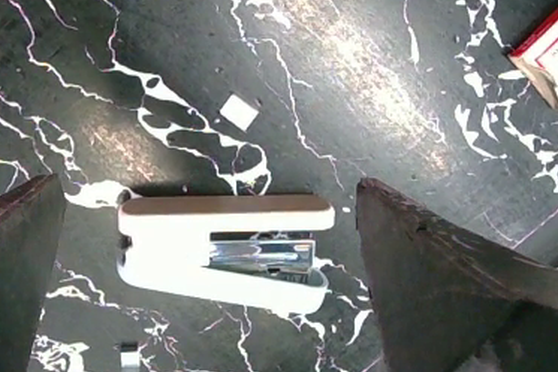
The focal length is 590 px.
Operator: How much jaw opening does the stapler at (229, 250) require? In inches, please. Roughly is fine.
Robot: Around 2in, I'd say.
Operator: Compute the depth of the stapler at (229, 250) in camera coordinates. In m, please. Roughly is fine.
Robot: Maybe 0.28m.
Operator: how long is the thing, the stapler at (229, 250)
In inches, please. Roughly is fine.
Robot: I'd say 4in.
